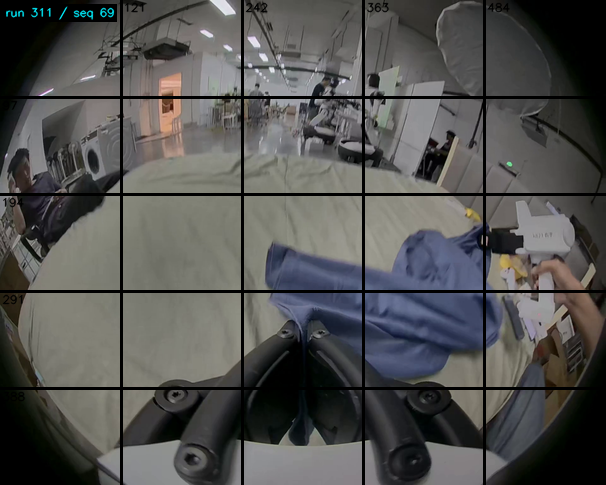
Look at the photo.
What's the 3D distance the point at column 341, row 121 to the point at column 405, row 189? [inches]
140.2
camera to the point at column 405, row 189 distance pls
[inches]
29.3
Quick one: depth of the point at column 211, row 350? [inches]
7.4
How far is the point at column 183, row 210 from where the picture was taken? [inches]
15.8
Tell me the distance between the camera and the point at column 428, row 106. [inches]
67.8
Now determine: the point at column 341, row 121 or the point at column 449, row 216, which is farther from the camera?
point at column 341, row 121
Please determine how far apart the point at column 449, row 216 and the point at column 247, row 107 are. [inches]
238.7
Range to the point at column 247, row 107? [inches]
172.7
